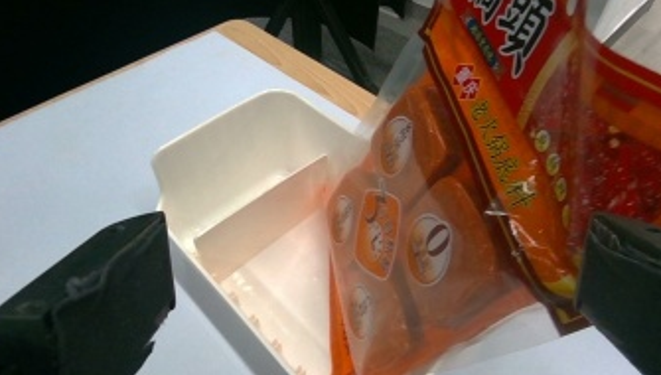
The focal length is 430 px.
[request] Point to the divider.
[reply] (259, 220)
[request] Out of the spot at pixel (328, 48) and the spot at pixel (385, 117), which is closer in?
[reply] The spot at pixel (385, 117).
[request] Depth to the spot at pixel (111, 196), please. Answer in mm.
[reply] Around 405 mm.
